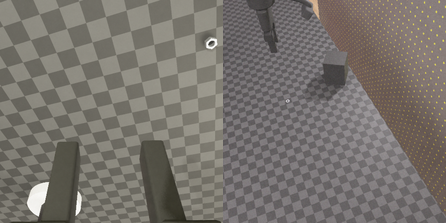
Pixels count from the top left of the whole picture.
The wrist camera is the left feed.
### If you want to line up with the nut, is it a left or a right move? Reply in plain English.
For alignment with the nut, the direction of travel is right.

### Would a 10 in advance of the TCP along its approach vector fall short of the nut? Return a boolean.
false

